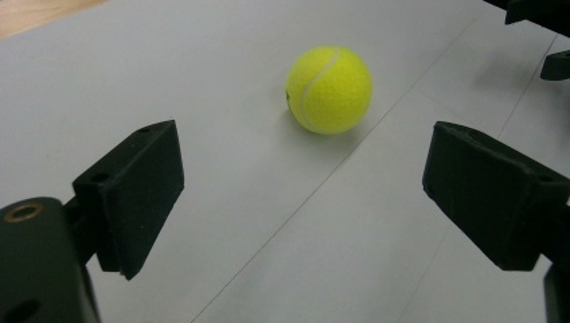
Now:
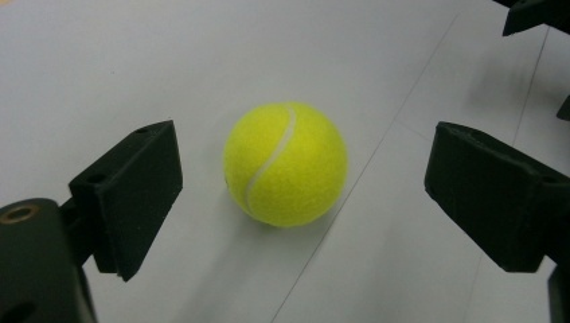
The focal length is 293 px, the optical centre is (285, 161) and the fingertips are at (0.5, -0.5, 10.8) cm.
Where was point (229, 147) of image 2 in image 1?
[293, 69]
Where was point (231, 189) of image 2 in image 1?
[292, 97]
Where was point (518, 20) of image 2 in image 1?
[516, 11]
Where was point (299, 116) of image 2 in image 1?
[342, 50]
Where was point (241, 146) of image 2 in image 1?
[302, 66]
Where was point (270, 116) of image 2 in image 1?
[323, 49]
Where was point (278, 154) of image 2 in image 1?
[326, 70]
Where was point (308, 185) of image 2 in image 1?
[345, 91]
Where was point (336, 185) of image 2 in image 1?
[364, 97]
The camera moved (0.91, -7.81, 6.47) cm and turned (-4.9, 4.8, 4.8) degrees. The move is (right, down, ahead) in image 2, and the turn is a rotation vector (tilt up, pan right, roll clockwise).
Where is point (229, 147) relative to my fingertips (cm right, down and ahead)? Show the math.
Match in image 1: (293, 69)
Lens distortion: small
Without the rotation = (293, 69) rotated by (4.9, -4.8, -4.8) degrees = (259, 41)
Disparity in y = 41 - 147 = -106 px
Pixels from centre = 41 - 161 = -120 px
Depth = (focal length × move down - pixels from centre × move ahead) / disparity = (293 × (-7.81) - (-120) × 6.47) / (-106) = (-2288.33 - (-776.4)) / (-106) = -1511.93 / (-106) = 14.3 cm
Right of the camera = (x - centre x) × depth / focal length = (229 - 285) × 14.3 / 293 = -2.7 cm
Down from the camera = (y - centre y) × depth / focal length = (147 - 161) × 14.3 / 293 = -0.7 cm
Offset = (right, down, depth) - fingertips = (-2.7, -0.7, 14.3) - (0.5, -0.5, 10.8) = (-3.2, -0.2, 3.5) cm
Would closing now pinch that exact spot? no
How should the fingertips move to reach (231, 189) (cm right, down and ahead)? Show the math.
Match in image 1: (292, 97)
Lens distortion: small
Without the rotation = (292, 97) rotated by (4.9, -4.8, -4.8) degrees = (261, 71)
Disparity in y = 71 - 189 = -118 px
Pixels from centre = 71 - 161 = -90 px
Depth = (focal length × move down - pixels from centre × move ahead) / disparity = (293 × (-7.81) - (-90) × 6.47) / (-118) = (-2288.33 - (-582.3)) / (-118) = -1706.03 / (-118) = 14.5 cm
Right of the camera = (x - centre x) × depth / focal length = (231 - 285) × 14.5 / 293 = -2.7 cm
Down from the camera = (y - centre y) × depth / focal length = (189 - 161) × 14.5 / 293 = 1.4 cm
Offset = (right, down, depth) - fingertips = (-2.7, 1.4, 14.5) - (0.5, -0.5, 10.8) = (-3.2, 1.9, 3.7) cm
Would closing now pinch that exact spot? no
